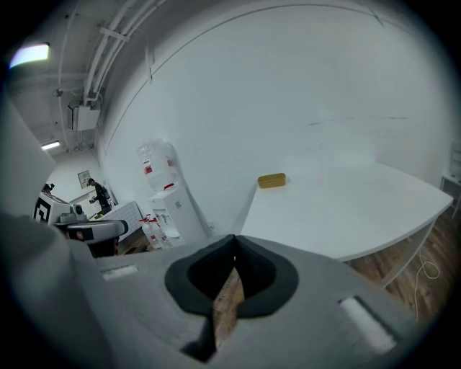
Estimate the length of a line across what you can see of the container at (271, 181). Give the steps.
True size ≈ 16.2 cm
Opposite edges: (258, 183), (285, 179)
Size in the image = √((285 − 258)² + (183 − 179)²) = 27 px
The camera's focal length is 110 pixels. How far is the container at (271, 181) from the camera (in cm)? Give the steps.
Depth = focal length × true size ÷ size in the image = 110 × 16.2 ÷ 27 = 66.0 cm
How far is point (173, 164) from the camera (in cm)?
104.2
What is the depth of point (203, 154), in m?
0.896
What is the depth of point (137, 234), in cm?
142.1
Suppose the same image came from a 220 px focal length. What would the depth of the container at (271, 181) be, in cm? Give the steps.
Depth = focal length × true size ÷ size in the image = 220 × 16.2 ÷ 27 = 132.0 cm
